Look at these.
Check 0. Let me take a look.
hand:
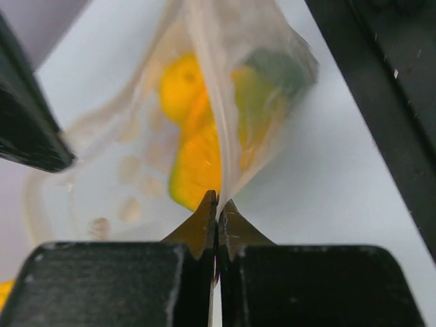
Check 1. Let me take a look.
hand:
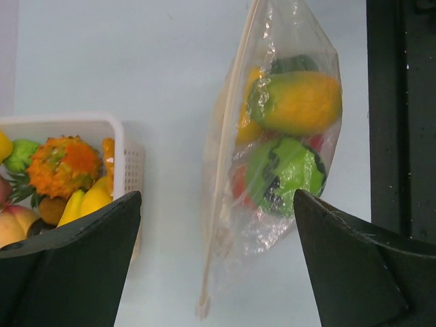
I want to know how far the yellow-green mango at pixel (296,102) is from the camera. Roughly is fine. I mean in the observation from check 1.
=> 24 cm.
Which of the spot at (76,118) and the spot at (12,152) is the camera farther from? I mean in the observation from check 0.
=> The spot at (76,118).
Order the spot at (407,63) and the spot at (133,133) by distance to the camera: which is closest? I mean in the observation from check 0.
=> The spot at (407,63).
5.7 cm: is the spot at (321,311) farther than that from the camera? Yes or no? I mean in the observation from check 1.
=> Yes.
